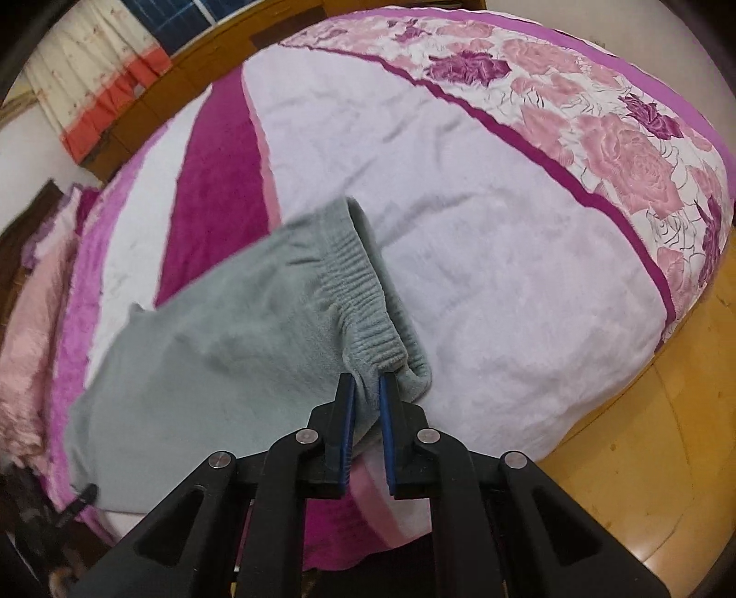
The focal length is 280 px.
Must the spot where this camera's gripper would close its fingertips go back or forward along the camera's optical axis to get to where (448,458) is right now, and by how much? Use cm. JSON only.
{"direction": "back", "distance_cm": 6.4}

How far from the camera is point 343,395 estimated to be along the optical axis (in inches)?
3.92

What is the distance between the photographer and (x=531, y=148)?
0.163 metres

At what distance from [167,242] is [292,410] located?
310mm

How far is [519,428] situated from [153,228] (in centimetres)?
51.8

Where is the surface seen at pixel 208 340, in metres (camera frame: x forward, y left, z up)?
(0.179, 0.115, -0.022)

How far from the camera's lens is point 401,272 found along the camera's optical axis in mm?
162

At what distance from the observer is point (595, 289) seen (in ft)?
0.368

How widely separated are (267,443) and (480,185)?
0.212 m

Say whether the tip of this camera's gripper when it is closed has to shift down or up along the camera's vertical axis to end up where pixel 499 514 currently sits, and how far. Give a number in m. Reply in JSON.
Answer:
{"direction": "down", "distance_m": 0.018}

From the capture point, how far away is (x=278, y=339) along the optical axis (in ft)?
0.525

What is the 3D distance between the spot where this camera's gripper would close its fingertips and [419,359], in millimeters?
29

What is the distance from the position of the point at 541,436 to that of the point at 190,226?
0.386 metres

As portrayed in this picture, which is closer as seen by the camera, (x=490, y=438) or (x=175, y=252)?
(x=490, y=438)

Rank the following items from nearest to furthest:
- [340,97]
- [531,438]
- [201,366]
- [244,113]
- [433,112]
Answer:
[531,438] < [201,366] < [433,112] < [340,97] < [244,113]

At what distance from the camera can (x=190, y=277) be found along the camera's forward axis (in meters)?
0.239

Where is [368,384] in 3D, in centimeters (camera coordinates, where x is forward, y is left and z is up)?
(12.0, 0.0, -3.3)

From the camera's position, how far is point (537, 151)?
16.1 cm

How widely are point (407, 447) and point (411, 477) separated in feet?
0.033

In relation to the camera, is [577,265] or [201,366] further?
[201,366]

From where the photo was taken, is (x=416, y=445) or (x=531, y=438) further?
(x=531, y=438)

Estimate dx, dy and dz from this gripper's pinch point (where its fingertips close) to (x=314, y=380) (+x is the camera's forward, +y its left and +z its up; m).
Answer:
(0.016, 0.030, -0.001)

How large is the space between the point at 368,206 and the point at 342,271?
0.067 meters

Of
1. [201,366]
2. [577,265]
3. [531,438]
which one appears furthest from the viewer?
[201,366]

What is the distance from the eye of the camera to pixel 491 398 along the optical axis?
0.386ft

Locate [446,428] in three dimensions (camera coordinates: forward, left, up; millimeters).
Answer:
(121, -37, -56)

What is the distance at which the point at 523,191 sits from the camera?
6.14 inches
